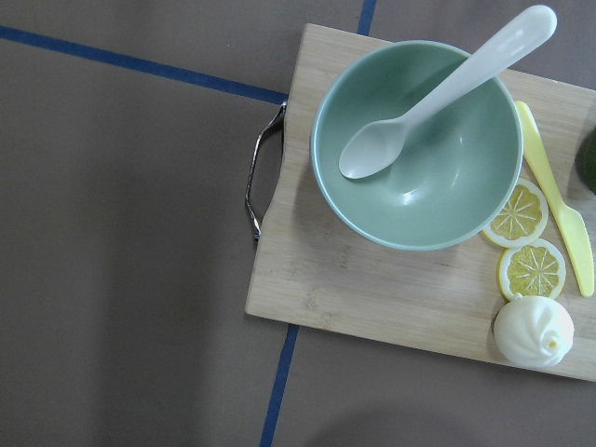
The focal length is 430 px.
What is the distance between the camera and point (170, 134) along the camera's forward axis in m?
0.35

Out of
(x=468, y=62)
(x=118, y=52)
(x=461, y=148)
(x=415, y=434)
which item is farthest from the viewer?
(x=415, y=434)

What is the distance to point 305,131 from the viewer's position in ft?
1.13

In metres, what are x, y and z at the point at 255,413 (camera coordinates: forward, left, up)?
(0.362, 0.037, -0.161)

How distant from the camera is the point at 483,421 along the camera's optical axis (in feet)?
1.22

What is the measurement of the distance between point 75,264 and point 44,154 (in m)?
0.09

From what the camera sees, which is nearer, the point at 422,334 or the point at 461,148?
the point at 461,148

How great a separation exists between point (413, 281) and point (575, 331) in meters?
0.15

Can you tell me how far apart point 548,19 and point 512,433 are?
0.33 metres

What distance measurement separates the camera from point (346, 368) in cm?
36.5

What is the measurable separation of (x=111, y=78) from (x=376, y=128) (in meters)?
0.22

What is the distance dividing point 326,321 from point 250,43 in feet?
0.78

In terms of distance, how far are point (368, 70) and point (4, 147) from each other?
11.52 inches

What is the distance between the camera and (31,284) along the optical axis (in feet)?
1.15

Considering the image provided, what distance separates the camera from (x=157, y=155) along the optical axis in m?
0.35

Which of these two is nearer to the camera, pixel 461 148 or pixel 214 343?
pixel 461 148

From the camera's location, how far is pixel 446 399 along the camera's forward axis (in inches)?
14.59

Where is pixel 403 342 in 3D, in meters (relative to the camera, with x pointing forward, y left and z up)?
(0.358, -0.087, -0.100)

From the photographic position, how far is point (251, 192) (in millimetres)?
356

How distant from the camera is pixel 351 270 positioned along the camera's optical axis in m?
0.35

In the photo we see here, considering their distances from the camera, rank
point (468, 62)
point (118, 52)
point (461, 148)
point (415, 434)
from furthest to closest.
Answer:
point (415, 434), point (118, 52), point (461, 148), point (468, 62)

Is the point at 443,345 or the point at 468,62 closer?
the point at 468,62

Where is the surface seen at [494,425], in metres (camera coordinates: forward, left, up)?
(0.374, -0.169, -0.177)
